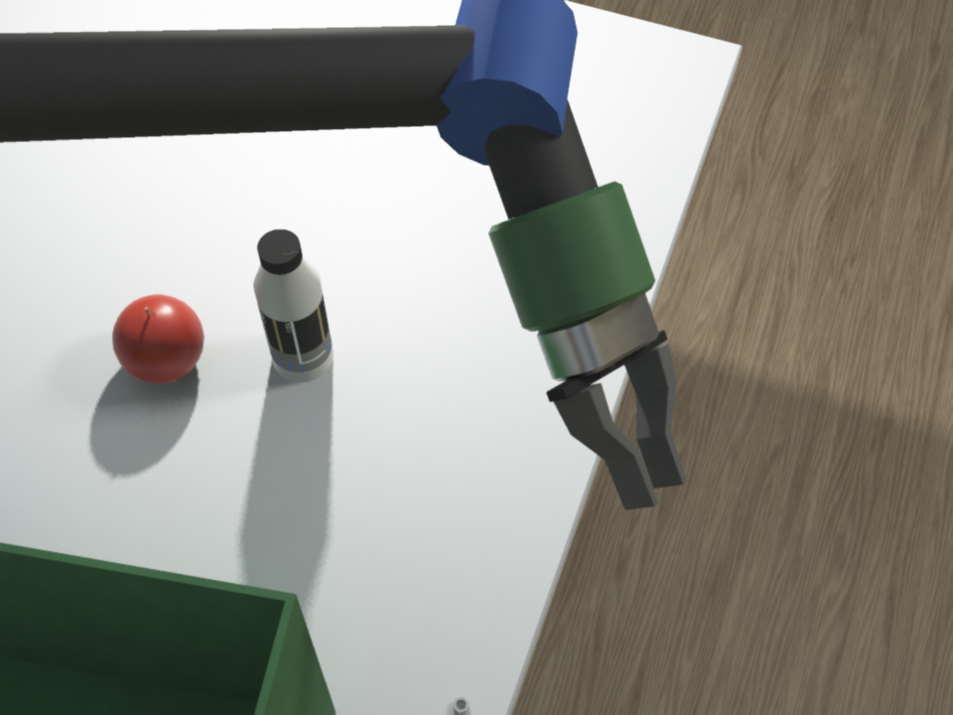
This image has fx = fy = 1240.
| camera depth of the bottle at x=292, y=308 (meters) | 0.87 |
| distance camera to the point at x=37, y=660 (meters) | 0.83 |
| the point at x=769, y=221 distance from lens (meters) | 1.87 |
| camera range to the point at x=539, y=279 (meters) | 0.62 |
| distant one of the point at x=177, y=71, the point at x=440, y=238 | point at x=440, y=238 |
